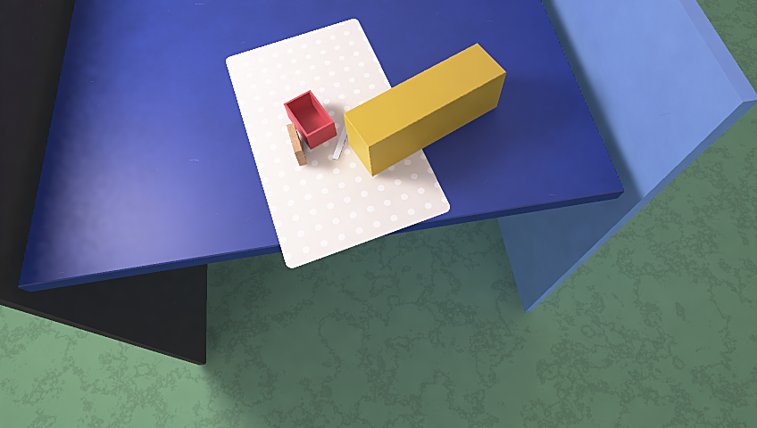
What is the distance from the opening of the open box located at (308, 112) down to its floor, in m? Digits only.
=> 0.034
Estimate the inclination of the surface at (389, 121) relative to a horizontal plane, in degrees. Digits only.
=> 0
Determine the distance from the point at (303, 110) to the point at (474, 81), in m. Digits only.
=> 0.301
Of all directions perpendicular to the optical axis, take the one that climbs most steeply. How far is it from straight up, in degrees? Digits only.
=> 65
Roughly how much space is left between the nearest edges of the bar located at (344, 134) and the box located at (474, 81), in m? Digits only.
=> 0.009
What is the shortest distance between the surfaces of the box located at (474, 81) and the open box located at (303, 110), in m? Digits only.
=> 0.030
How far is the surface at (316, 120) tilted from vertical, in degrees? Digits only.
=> 89
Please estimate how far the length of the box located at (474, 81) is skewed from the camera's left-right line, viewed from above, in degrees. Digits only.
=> 32
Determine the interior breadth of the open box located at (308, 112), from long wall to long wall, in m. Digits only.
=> 0.045
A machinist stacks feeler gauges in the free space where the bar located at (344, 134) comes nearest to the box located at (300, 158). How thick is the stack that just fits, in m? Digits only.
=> 0.043
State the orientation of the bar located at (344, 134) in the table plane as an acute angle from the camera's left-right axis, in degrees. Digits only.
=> 75
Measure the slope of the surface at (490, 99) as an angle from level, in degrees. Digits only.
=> 90
